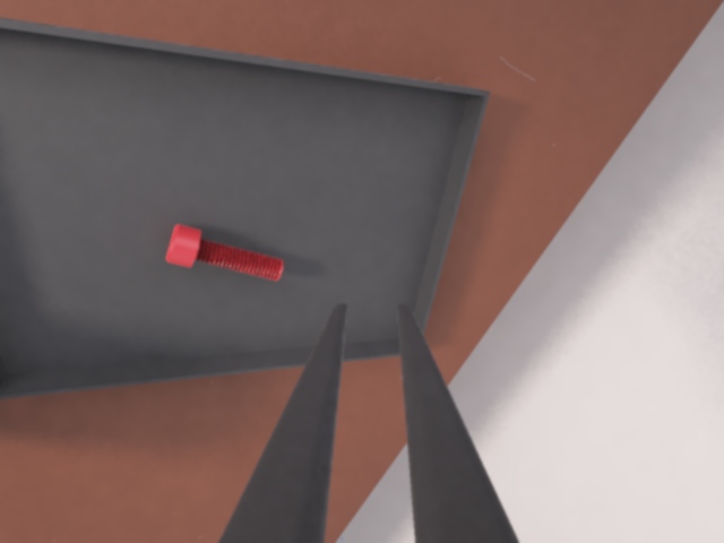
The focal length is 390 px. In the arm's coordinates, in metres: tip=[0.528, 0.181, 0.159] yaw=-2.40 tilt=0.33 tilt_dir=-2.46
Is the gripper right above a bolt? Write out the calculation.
Bolt: at (216, 253)
Going straight down, the gripper lands at: (299, 178)
Error right in the image ≈ -0.045 m
Error up in the image ≈ -0.029 m
Image right, in the arm's axes = (cos(yaw), sin(yaw)) = (cos(-2.40), sin(-2.40)) = (-0.737, -0.675)
Image up, in the arm's axes = (-sin(yaw), cos(yaw)) = (0.675, -0.737)
Move = error right × image right + error up × image up = -0.045 × (-0.737, -0.675) + (-0.029) × (0.675, -0.737) = (0.014, 0.052) m
Target = tip + move = (0.528, 0.181) + (0.014, 0.052) = (0.542, 0.233) m
Distance to move = √(0.014² + 0.052²) = 0.054 m
Lined up (within 0.02 m)? 0.054 ≥ 0.02, so no
